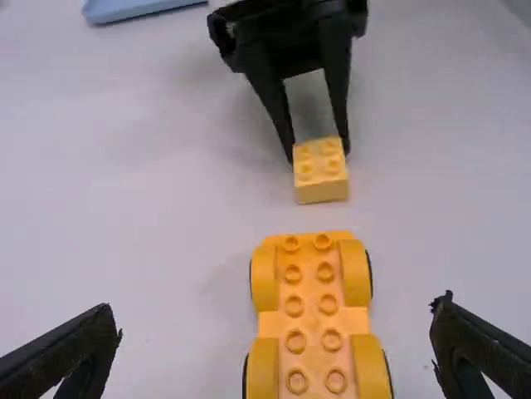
Query: what's the side-to-side gap from the fingers to the block at (319, 166)
(A) left: 3 cm
(B) right: 3 cm
Result: B
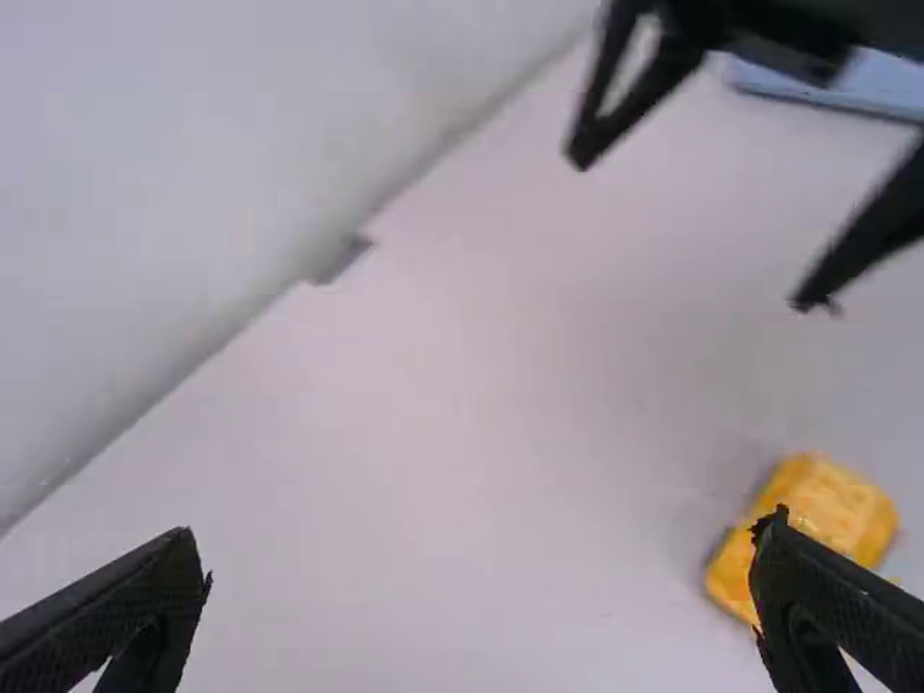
Query: what's the side-to-side gap from the fingers to the yellow block
(A) left: 17 cm
(B) right: 17 cm
Result: B
